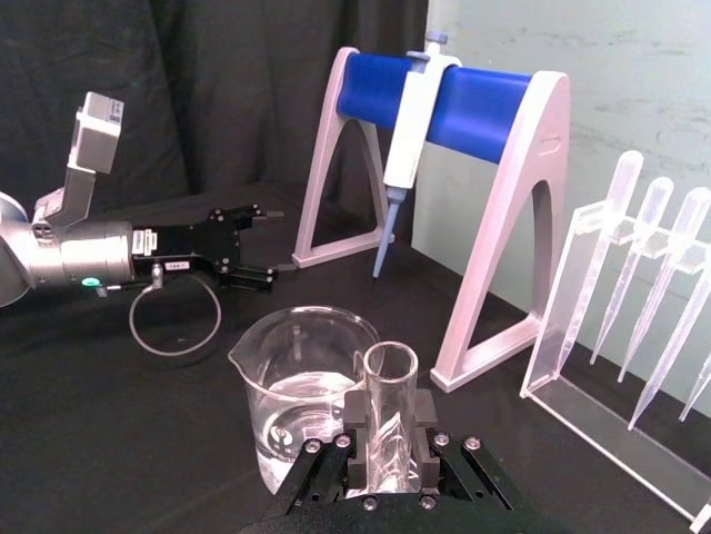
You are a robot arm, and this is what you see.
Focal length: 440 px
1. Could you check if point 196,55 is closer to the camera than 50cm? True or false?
false
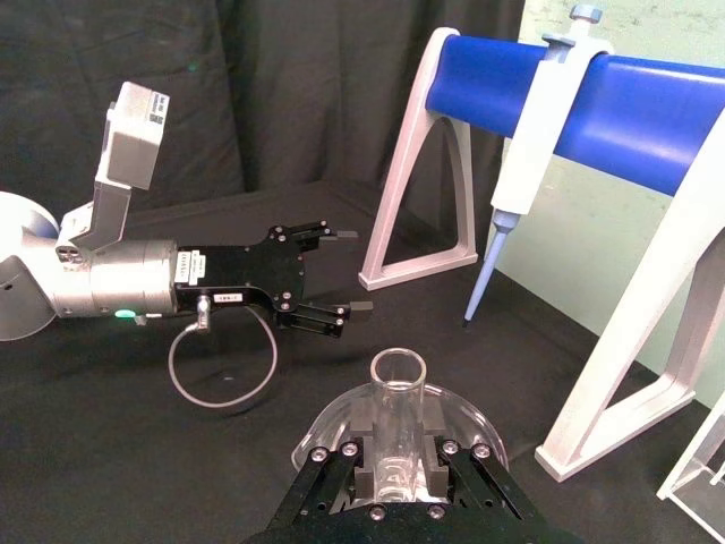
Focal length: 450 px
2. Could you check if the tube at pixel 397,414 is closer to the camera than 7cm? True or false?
false
